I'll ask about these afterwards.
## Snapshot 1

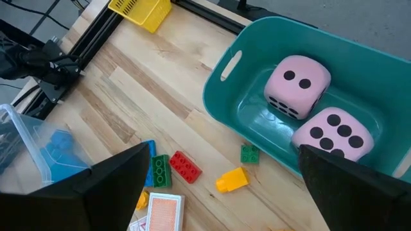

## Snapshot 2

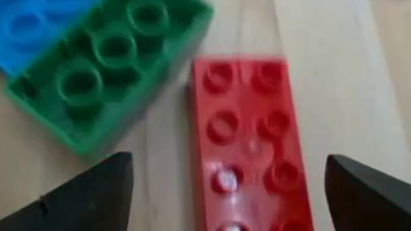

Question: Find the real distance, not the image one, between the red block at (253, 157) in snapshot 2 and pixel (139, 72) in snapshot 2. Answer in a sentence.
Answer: It comes to 4.3 cm.

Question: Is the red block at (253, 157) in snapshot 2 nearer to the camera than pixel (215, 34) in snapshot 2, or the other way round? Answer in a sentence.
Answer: I'd say the red block at (253, 157) in snapshot 2.

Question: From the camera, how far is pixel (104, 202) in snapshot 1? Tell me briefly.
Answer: About 6.8 cm from the camera.

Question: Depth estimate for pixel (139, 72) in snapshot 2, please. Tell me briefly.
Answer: 12.0 cm from the camera.

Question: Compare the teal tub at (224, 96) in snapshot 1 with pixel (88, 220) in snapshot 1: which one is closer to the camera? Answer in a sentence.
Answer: It looks like pixel (88, 220) in snapshot 1 is nearer.

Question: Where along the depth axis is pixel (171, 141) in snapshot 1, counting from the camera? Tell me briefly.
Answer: Maybe 45.9 cm.

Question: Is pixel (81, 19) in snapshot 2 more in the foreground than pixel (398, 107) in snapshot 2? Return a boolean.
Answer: true

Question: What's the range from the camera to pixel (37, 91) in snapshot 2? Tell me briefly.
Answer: Estimated at 11.4 cm.

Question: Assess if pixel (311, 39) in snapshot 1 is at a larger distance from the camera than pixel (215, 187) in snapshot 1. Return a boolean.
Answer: false

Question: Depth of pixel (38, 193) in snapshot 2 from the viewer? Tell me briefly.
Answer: About 12.3 cm from the camera.

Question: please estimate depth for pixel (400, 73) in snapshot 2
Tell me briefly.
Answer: 16.0 cm or so.

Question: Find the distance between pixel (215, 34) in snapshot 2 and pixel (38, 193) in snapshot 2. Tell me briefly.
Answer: Just about 8.5 cm.

